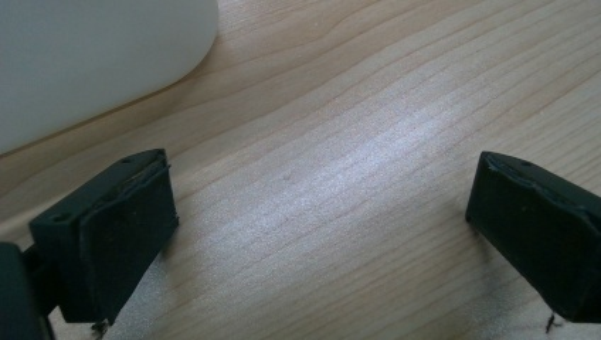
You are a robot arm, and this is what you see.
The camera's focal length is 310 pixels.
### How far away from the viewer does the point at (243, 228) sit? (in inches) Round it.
Its depth is about 4 inches.

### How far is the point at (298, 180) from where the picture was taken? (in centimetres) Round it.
The point at (298, 180) sits about 10 centimetres away.

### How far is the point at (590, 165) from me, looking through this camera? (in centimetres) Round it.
Looks like 11 centimetres.

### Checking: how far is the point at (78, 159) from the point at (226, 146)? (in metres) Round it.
approx 0.05 metres

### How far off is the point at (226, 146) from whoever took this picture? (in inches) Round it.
It's 4 inches away.

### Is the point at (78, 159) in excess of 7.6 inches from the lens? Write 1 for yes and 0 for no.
0

